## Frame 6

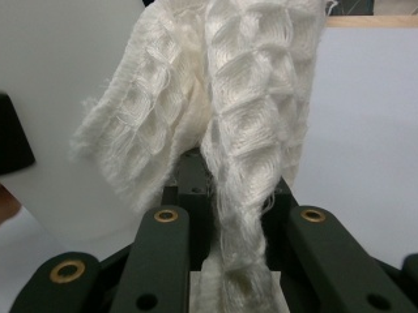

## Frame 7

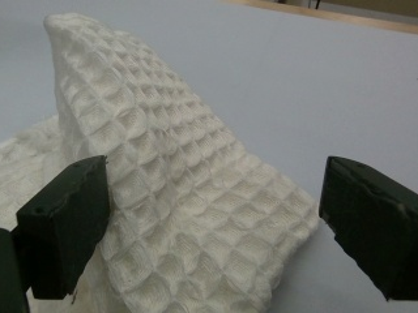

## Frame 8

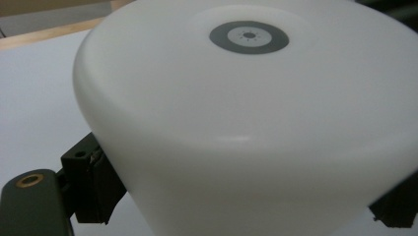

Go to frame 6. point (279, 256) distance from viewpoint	8.1 centimeters.
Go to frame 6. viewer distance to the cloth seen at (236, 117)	7.8 centimeters.
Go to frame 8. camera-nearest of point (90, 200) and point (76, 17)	Point (90, 200).
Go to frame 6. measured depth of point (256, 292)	7.8 centimeters.
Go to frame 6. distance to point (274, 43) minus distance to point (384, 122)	-15.6 centimeters.
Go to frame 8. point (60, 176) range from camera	7.3 centimeters.
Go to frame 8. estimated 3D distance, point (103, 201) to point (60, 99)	20.4 centimeters.
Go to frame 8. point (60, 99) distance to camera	23.0 centimeters.
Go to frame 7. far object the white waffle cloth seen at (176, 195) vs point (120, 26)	Point (120, 26).
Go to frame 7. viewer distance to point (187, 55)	25.4 centimeters.
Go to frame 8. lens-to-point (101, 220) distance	7.8 centimeters.
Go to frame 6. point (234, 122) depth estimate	7.8 centimeters.
